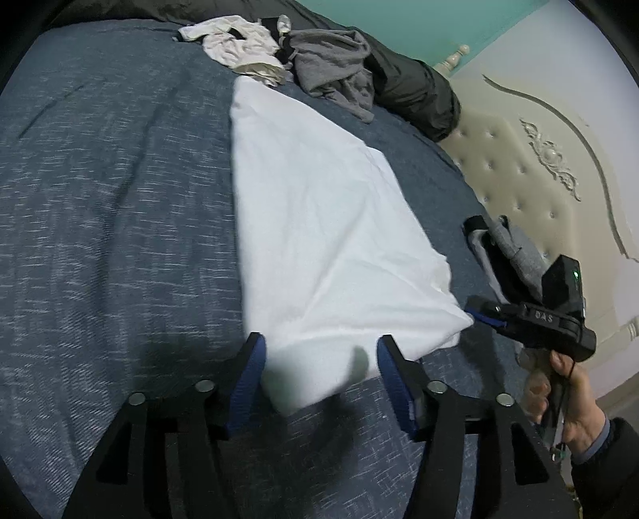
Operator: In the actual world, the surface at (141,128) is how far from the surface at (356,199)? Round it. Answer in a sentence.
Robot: The estimated distance from the surface at (356,199) to the surface at (141,128) is 21cm.
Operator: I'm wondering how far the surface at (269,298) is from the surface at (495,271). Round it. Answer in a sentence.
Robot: As the crow flies, the surface at (495,271) to the surface at (269,298) is 50cm.
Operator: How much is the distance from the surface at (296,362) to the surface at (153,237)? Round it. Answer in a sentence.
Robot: The estimated distance from the surface at (153,237) to the surface at (296,362) is 10cm.
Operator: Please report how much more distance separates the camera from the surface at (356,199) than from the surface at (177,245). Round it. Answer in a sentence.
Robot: With the surface at (177,245) set to zero depth, the surface at (356,199) sits at 11cm.
